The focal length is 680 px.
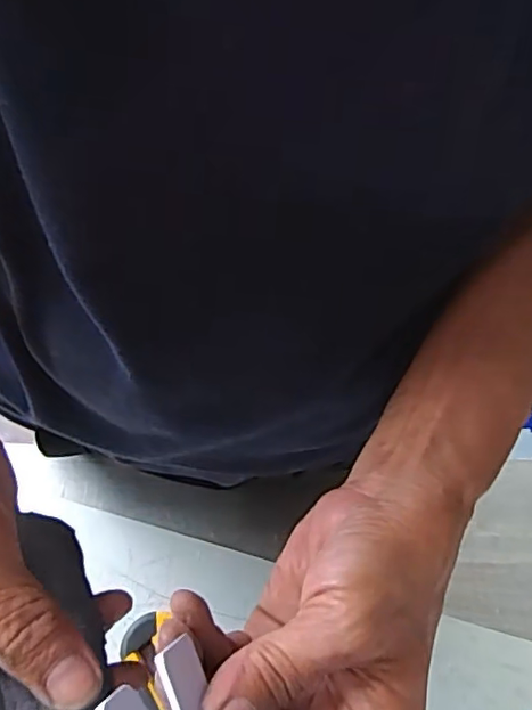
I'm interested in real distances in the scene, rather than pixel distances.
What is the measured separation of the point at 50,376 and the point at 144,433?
0.057 m

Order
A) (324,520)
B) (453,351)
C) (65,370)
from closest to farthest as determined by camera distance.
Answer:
1. (324,520)
2. (453,351)
3. (65,370)

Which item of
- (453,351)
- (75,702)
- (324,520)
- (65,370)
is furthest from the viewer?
(65,370)

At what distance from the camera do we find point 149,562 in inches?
17.76

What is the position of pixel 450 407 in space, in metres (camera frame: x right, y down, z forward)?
(0.076, 0.023, 0.276)

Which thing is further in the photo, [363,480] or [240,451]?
[240,451]

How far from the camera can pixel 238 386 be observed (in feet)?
0.995

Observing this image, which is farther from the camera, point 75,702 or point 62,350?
point 62,350

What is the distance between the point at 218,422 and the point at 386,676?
0.143 meters

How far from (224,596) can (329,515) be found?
0.655 feet

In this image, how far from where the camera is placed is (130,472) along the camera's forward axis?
484 millimetres

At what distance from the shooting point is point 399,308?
0.939 feet

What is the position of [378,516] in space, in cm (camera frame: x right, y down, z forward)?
(4.2, 6.1, 24.3)

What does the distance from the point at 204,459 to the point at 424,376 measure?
13.4cm

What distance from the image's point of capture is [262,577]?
0.431 metres

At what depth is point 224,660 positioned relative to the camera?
0.729 feet

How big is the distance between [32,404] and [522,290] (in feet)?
0.843

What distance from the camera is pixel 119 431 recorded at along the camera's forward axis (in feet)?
1.156

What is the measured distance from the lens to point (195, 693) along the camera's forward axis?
20.8 centimetres

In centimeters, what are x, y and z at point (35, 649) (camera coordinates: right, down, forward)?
(-7.3, 9.4, 20.4)

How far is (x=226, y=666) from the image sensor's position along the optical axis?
21.6 centimetres
